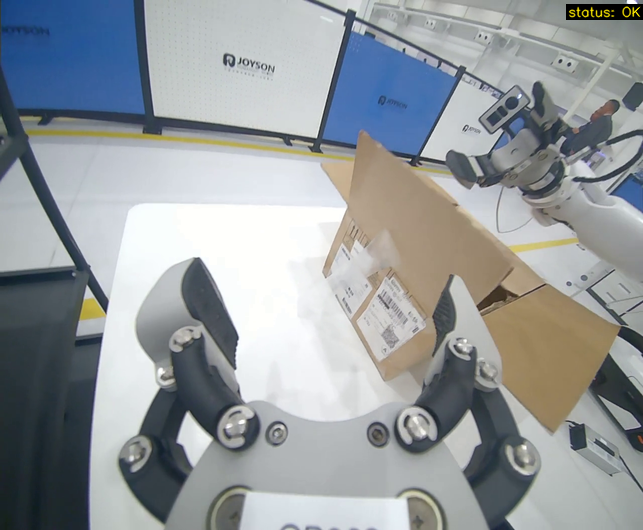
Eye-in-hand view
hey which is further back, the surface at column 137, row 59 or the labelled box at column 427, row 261 surface at column 137, row 59
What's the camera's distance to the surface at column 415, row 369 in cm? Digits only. 39.6
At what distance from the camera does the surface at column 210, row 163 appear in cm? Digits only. 184.8
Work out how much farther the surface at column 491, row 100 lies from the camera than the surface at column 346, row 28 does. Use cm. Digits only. 112.8
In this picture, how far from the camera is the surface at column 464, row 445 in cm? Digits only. 33.0
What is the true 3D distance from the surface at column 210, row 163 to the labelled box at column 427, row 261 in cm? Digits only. 205.6
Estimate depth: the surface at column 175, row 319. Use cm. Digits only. 7.8
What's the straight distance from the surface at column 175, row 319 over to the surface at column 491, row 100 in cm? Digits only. 432.7
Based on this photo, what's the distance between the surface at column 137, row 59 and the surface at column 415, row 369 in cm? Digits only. 250.9
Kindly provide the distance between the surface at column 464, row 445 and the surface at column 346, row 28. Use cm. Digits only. 275.1
